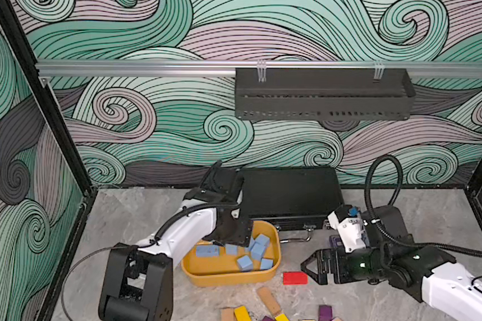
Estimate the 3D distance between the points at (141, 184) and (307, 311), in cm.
65.6
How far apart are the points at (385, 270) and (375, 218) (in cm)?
8.4
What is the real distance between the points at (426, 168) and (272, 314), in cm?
67.2
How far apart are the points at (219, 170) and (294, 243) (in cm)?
36.0
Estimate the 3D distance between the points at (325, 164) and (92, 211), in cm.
69.6
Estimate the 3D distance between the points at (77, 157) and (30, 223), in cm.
26.8
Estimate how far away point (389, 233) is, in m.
0.66
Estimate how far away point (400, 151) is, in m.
1.19
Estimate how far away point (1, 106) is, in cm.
88.5
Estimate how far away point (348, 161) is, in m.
1.21
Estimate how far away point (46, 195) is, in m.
1.06
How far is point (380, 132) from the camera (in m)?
1.15
